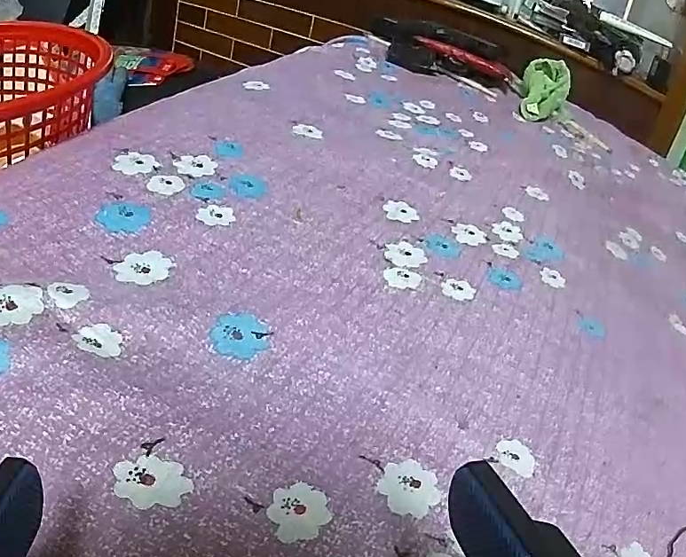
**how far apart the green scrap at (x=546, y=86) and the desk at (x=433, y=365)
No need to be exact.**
Roughly 59 centimeters.

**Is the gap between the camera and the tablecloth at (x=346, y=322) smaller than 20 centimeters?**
nope

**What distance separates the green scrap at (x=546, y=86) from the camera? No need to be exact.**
Depth: 68 centimeters.

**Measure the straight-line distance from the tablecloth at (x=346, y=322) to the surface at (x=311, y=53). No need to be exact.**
My estimate is 44 centimeters.

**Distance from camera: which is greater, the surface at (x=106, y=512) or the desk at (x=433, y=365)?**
The desk at (x=433, y=365) is the farther one.

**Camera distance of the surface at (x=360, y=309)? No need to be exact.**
Roughly 25 centimeters.

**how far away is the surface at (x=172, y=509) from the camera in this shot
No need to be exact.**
The surface at (x=172, y=509) sits about 14 centimeters away.

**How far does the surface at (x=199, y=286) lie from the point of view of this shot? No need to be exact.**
The depth is 23 centimeters.

